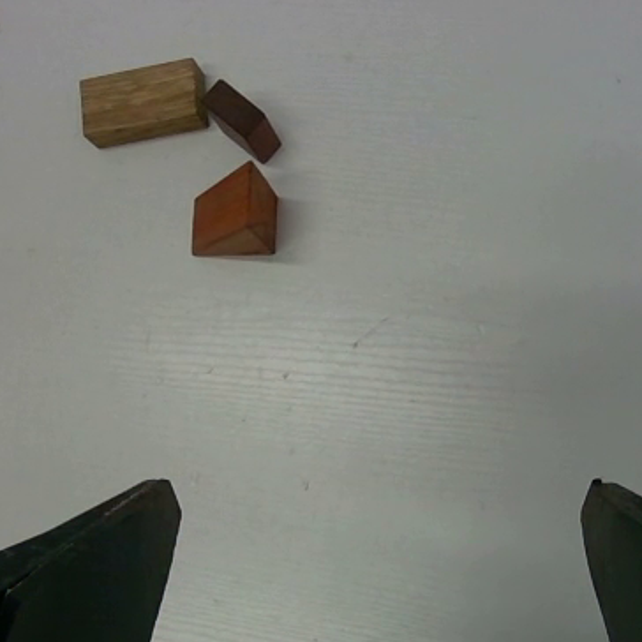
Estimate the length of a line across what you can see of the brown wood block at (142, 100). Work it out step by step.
Real size ≈ 3.3 cm
Endpoints: (136, 68), (150, 138)
Size in pixels = √((150 - 136)² + (138 - 68)²) = 71 px
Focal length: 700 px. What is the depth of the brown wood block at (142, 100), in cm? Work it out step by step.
Distance = focal length × real size / size in pixels = 700 × 3.3 / 71 = 32.5 cm
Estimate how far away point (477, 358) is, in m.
0.312
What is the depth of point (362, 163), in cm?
32.8
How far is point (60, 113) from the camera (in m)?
0.352
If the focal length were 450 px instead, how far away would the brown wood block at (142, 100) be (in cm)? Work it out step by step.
Distance = focal length × real size / size in pixels = 450 × 3.3 / 71 = 20.9 cm
